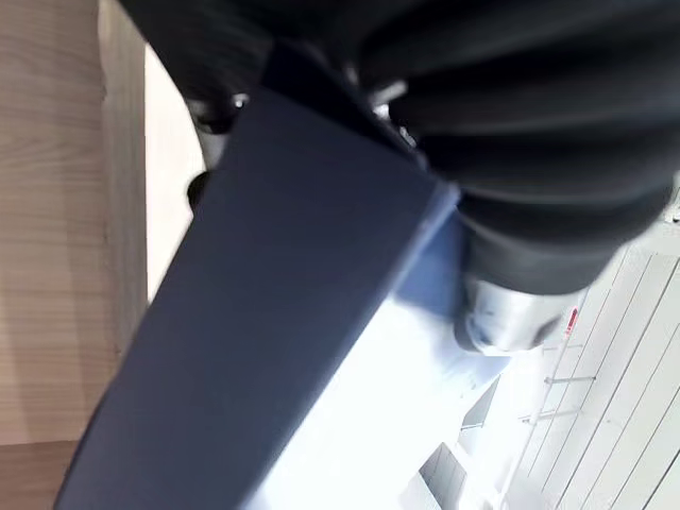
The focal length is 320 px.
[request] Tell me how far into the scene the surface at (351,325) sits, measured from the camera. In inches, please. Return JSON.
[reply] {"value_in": 2.4}
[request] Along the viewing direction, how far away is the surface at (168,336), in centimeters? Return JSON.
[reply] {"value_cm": 7.8}
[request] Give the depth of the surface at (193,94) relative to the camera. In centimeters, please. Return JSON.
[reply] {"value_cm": 7.3}
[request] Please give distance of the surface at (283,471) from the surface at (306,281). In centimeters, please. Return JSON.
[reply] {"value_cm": 4.9}
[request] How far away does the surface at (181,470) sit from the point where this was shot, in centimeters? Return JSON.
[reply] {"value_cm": 8.1}
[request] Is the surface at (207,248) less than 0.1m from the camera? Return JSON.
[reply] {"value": true}
